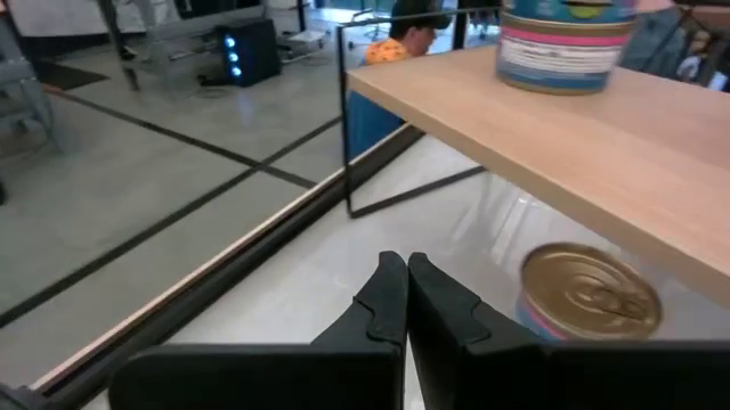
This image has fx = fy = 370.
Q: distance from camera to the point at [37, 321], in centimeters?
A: about 121 centimeters
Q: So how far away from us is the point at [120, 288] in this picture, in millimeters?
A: about 1311 millimeters
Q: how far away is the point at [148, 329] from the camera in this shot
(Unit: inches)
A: about 10 inches
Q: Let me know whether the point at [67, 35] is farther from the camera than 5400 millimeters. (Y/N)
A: N
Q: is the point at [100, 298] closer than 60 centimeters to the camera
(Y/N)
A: N
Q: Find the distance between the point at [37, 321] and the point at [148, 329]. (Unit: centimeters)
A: about 138 centimeters
